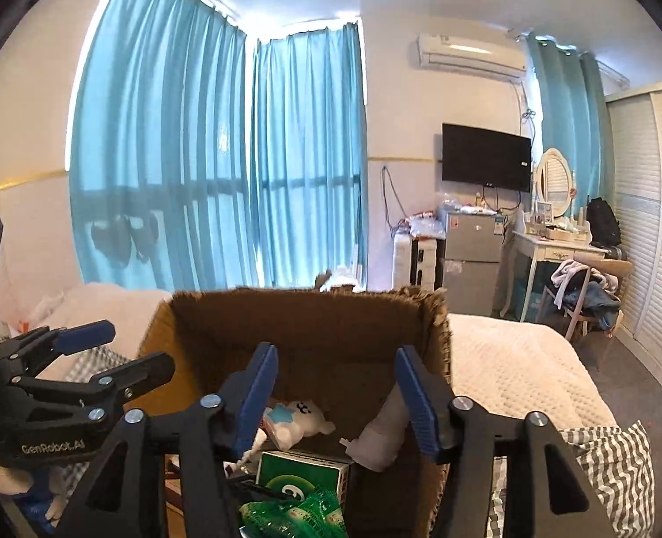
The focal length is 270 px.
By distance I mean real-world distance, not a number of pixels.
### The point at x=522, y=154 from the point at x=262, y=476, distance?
2.23m

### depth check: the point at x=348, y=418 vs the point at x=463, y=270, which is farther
The point at x=463, y=270

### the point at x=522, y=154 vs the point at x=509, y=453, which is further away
The point at x=522, y=154

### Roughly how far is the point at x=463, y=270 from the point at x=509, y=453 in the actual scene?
1.70m

